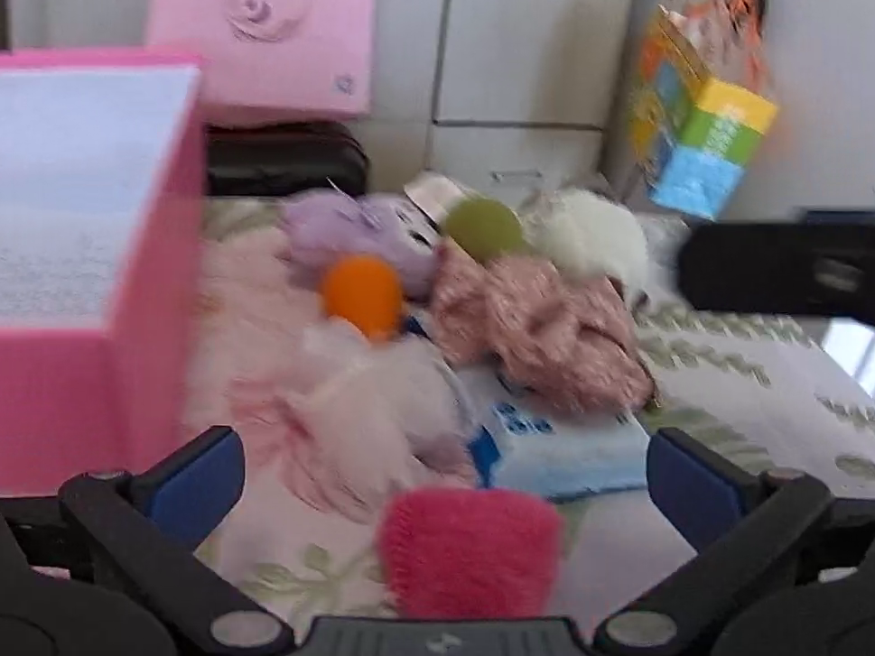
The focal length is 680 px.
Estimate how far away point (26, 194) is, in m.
0.38
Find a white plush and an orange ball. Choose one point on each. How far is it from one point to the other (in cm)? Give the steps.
White plush: pixel (591, 244), depth ≈ 33.3 cm
Orange ball: pixel (362, 291), depth ≈ 31.6 cm
Difference across the image ≈ 11.4 cm
Depth difference = 33.3 - 31.6 = 1.7 cm
Straight-line distance = √(difference across the image² + depth difference²) = √(11.4² + 1.7²) = 11.5 cm
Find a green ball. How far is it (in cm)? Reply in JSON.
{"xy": [484, 228], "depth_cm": 32.5}
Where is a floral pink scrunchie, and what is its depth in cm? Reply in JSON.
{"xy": [541, 335], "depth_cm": 25.3}
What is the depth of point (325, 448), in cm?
23.9
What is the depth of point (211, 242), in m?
0.40
